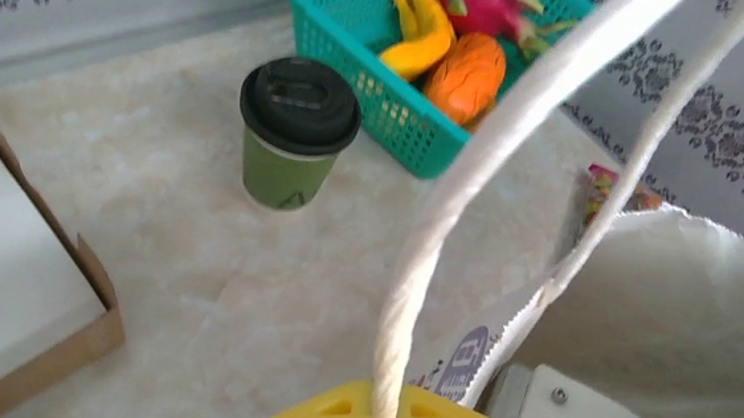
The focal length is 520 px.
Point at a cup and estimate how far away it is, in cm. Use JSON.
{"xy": [299, 107], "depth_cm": 36.0}
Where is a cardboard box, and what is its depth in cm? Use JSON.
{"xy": [102, 335], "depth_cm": 32.3}
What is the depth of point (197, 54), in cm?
52.5
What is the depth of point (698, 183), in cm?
66.9
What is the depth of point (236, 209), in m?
0.44
